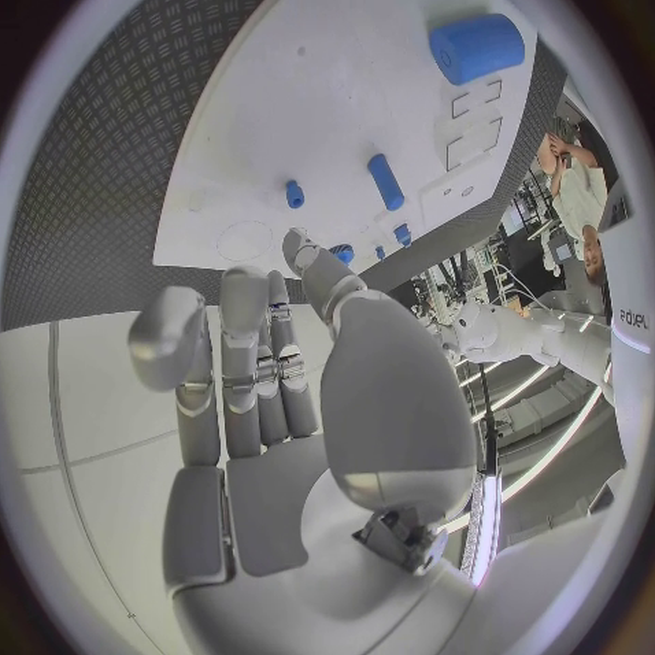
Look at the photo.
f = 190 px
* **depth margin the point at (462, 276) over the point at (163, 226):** 574 millimetres
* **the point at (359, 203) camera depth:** 199 millimetres
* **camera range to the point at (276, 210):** 166 millimetres
